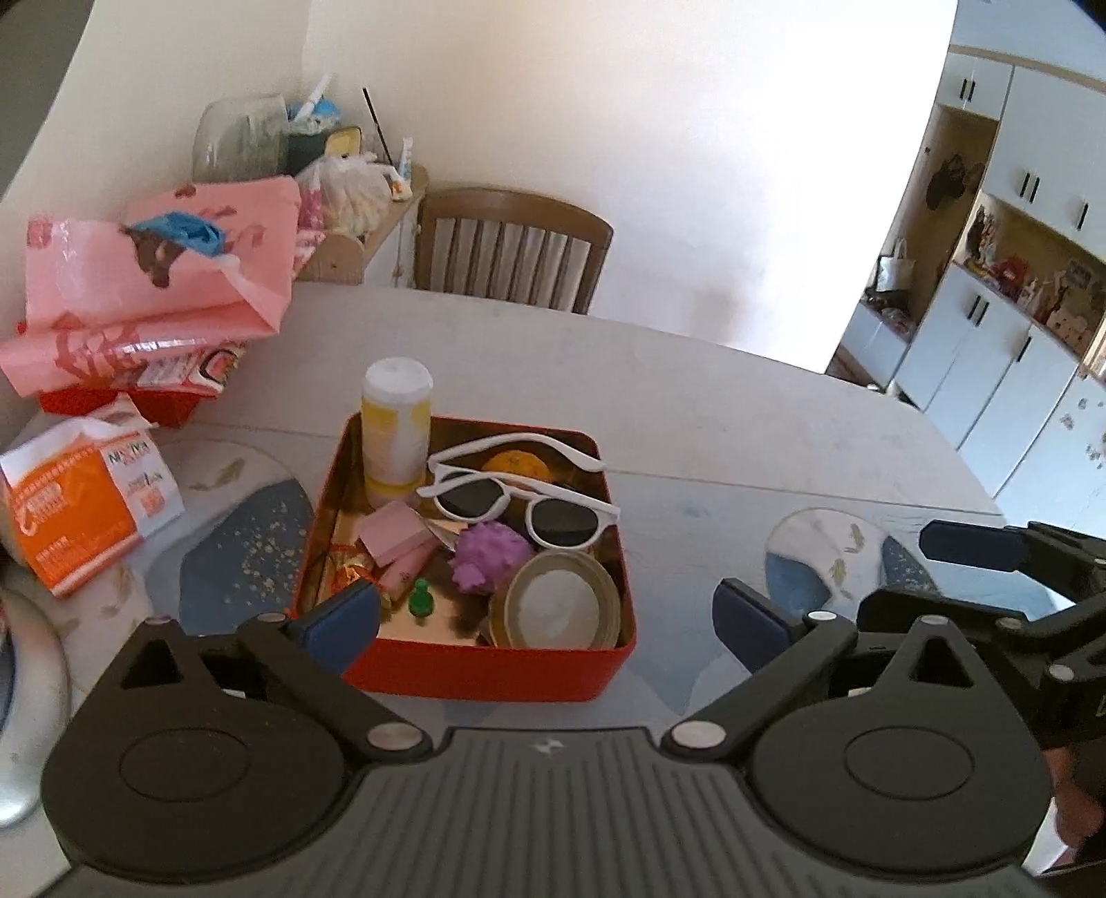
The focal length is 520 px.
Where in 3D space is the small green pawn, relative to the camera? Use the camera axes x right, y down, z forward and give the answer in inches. (-3.1, 3.4, 11.9)
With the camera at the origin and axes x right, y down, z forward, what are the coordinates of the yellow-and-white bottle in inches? (-3.5, -1.7, 11.6)
